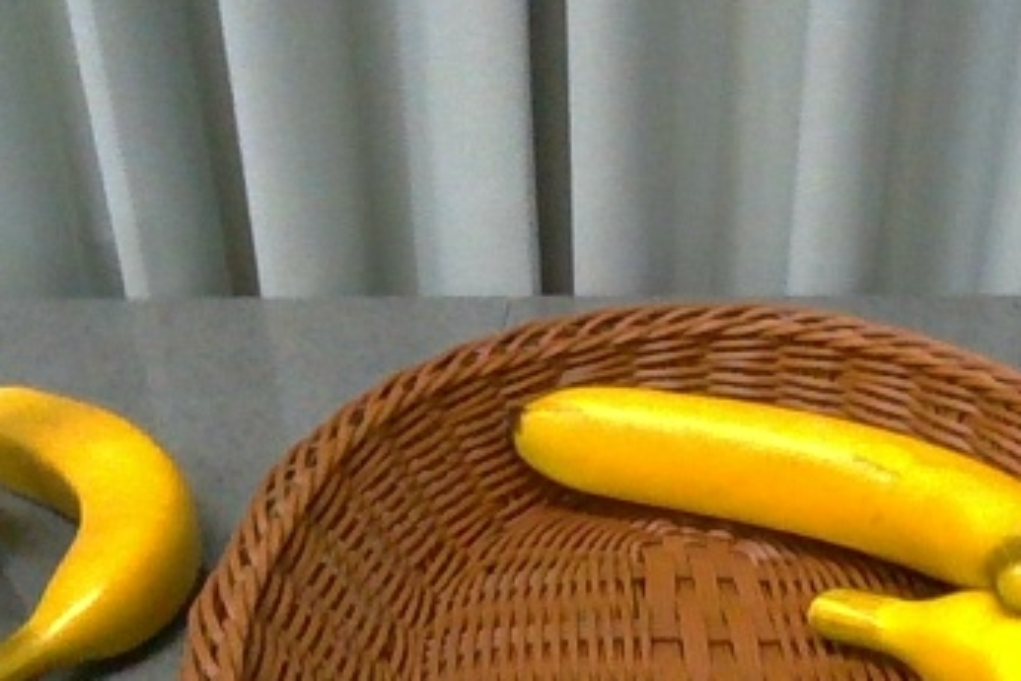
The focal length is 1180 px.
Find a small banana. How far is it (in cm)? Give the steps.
Pixel: (889, 495)
Edge pixels: (778, 529), (811, 412)
Size in pixels = √((811 − 778)² + (529 − 412)²) = 122 px
Real size ≈ 3.9 cm
Distance from the camera = focal length × real size ÷ size in pixels = 1180 × 3.9 ÷ 122 = 37.7 cm
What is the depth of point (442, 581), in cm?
37.5
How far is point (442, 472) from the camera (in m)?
0.390
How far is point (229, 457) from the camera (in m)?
0.482
